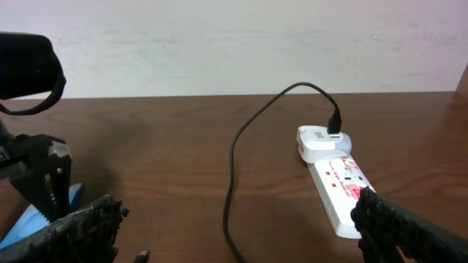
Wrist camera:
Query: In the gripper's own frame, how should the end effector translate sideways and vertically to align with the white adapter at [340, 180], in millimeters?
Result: It's 136 millimeters to the right and 110 millimeters down.
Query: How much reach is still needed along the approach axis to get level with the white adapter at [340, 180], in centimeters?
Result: Something like 17.5 centimeters.
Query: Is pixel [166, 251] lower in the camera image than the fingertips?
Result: Yes.
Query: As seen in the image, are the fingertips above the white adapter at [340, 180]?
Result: No.
